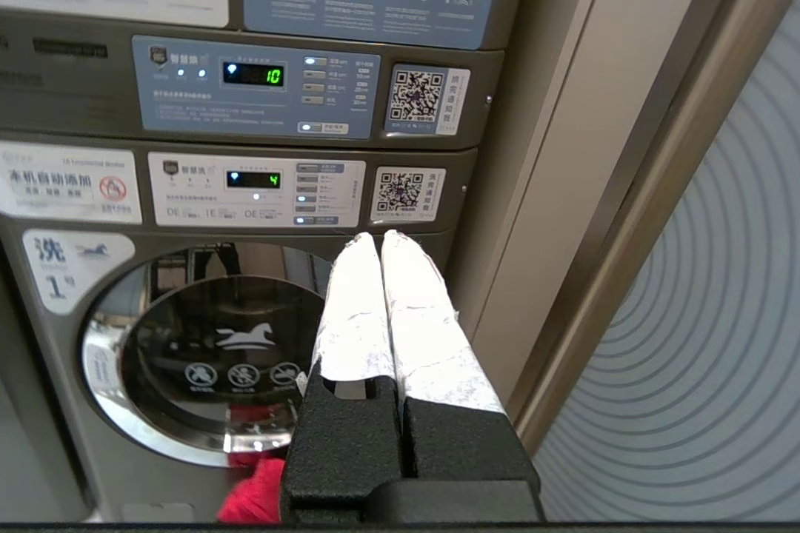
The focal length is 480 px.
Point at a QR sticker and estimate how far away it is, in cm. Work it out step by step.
Pixel: (418, 86)
Opposite edges: (414, 122), (419, 71)
Size in the image = sqrt((419 - 414)**2 + (122 - 71)**2) = 51 px
True size ~ 6.2 cm
Depth = focal length * true size / size in the image = 480 * 6.2 / 51 = 58.4 cm
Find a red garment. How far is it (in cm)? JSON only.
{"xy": [250, 505], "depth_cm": 91.3}
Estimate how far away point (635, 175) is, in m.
0.69
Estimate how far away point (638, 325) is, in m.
0.77
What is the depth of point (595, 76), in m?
0.59
